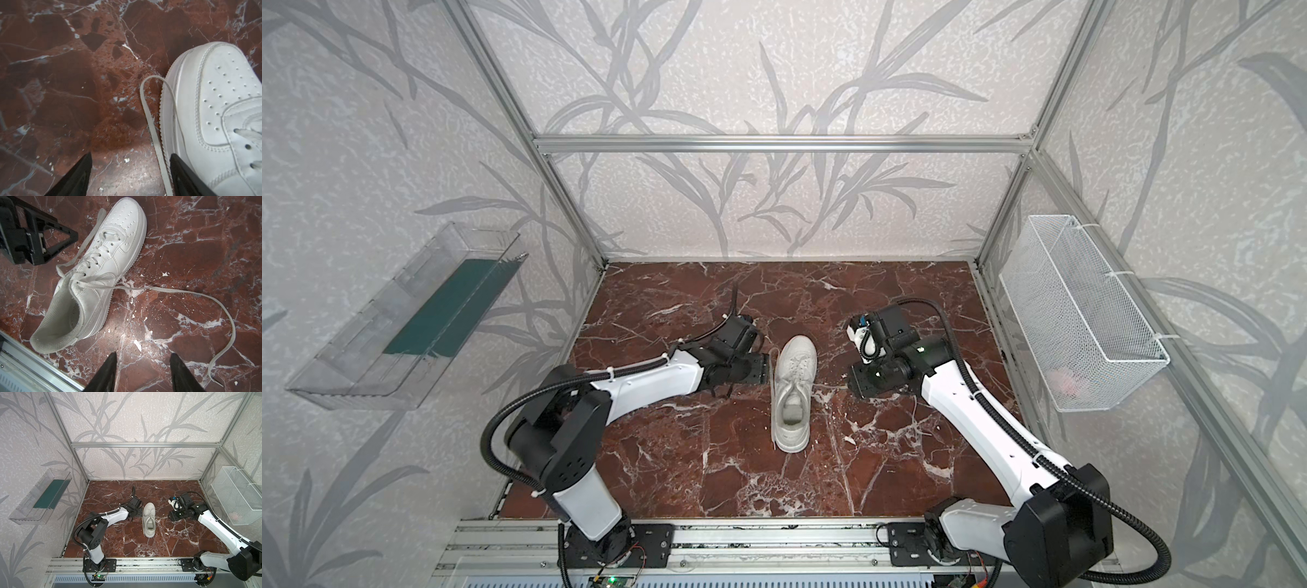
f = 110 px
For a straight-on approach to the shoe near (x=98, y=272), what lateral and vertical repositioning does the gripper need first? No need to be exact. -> 7 cm left, 4 cm up
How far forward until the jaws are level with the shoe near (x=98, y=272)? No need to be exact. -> about 11 cm
